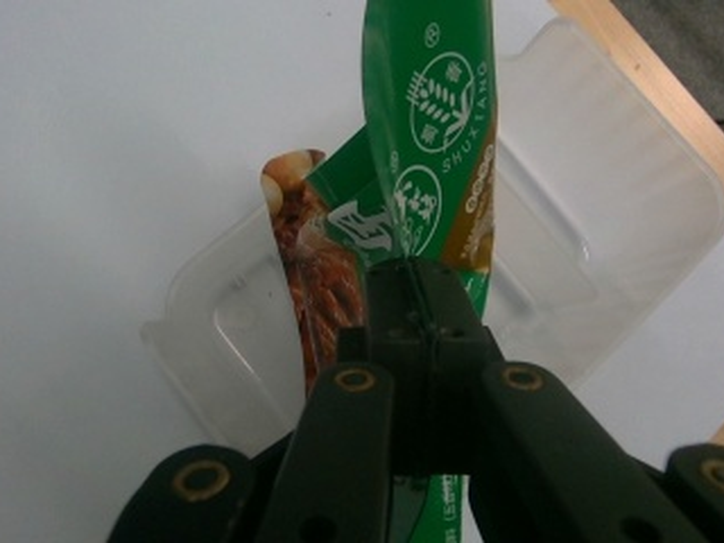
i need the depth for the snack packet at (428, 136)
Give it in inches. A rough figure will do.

About 5in.

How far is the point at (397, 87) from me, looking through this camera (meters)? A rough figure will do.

About 0.11m.

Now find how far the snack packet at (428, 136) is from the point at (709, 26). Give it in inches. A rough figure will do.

About 54in.

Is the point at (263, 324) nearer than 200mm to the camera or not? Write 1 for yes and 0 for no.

0

